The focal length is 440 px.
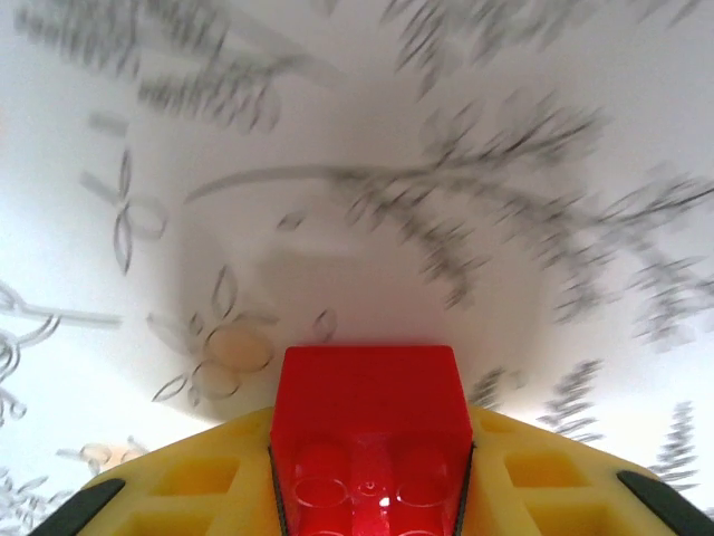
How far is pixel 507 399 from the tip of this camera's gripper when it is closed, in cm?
3.1

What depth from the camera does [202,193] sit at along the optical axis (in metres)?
0.069

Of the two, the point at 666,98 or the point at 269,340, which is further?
the point at 269,340

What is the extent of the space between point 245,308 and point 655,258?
0.248ft

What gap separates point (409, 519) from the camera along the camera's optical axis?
0.073m

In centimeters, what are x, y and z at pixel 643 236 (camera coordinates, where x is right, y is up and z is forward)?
(5.0, 0.6, 7.6)

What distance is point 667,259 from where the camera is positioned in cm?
7.8

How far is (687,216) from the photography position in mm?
74

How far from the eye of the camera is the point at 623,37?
2.36 inches

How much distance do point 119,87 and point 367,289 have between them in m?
0.050

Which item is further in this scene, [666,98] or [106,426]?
[106,426]

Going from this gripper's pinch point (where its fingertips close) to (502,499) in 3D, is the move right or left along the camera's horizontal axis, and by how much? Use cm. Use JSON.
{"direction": "right", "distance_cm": 1.7}

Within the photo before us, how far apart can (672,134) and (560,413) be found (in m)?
0.062

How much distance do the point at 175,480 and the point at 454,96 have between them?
0.072 meters

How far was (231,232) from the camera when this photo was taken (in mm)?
73

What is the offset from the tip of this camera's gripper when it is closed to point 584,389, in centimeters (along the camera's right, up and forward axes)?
(4.7, 0.8, 0.1)

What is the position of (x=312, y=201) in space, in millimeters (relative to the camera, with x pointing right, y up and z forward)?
(-8, 11, 71)

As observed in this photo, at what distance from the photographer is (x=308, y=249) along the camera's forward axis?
2.95 inches

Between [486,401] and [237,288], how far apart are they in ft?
0.192

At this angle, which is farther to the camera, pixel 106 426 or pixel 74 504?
pixel 106 426

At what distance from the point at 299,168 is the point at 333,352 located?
1.41 inches

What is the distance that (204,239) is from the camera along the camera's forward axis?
73 mm

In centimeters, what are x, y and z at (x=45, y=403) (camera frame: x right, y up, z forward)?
(-6.7, -2.9, 9.1)

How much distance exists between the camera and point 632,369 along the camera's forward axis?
0.092m
